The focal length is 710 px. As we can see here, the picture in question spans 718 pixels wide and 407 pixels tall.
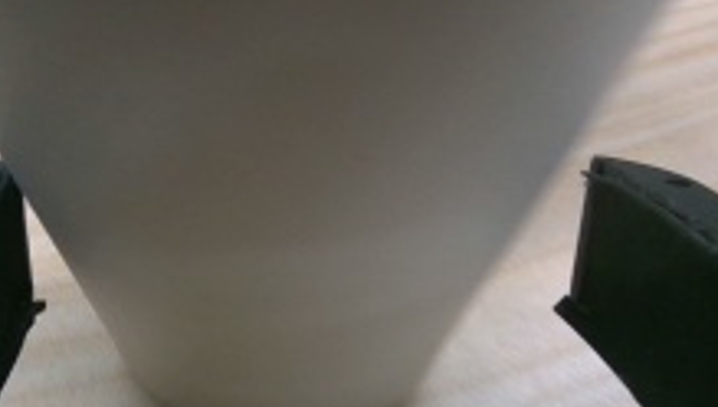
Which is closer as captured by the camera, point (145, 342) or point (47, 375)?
point (145, 342)

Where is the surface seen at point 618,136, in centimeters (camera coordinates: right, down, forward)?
(6.0, -1.6, 17.8)

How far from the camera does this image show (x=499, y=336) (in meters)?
0.140

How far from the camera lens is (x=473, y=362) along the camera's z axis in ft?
0.445

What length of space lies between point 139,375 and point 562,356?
76 millimetres

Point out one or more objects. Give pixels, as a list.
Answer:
- tapered cup (273, 96)

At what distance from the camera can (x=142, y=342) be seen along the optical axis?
9.9cm

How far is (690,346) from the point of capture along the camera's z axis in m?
0.081

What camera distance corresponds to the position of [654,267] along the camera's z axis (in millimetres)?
86

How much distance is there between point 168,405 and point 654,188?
0.081 m

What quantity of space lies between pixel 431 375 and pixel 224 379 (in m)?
0.045

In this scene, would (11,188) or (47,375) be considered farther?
(47,375)

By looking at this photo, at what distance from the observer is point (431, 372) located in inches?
5.23

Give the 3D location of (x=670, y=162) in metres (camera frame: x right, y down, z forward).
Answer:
(0.070, -0.010, 0.174)

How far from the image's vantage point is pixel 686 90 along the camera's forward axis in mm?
191

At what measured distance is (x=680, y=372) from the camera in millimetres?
83
